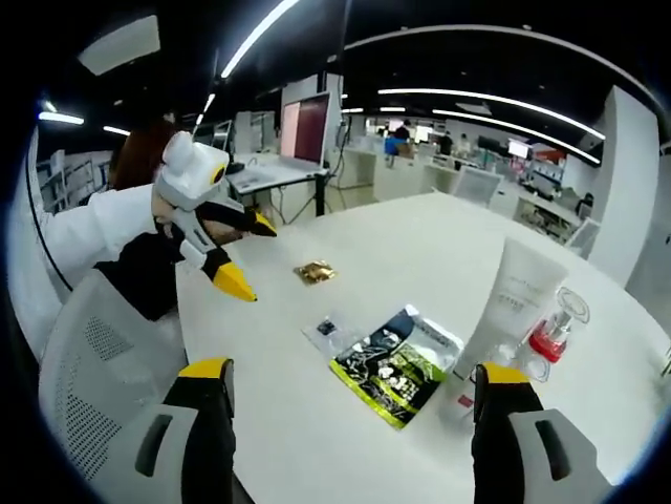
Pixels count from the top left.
Input: I want to know how far the surface at (399,238) is from the camera. Use cm. Answer in JSON.
Output: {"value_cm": 55.2}
Input: Could you tell me how far apart the surface at (303,236) and the surface at (399,238) really are? Use cm. Answer in JSON.
Output: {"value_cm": 24.2}
Input: Order the surface at (261,190) and the surface at (170,208) by distance to the camera: which is closest? Answer in JSON.
Output: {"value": "surface at (170,208)"}
Input: Looking at this photo, what's the depth of the surface at (517,355)? Use cm. Answer in JSON.
Output: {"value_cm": 12.2}
